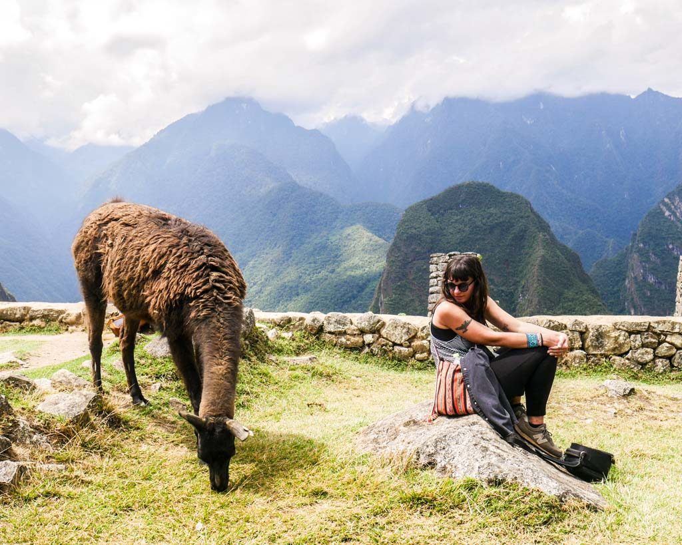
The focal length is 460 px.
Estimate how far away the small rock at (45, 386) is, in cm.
452.3
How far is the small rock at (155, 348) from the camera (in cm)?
604.7
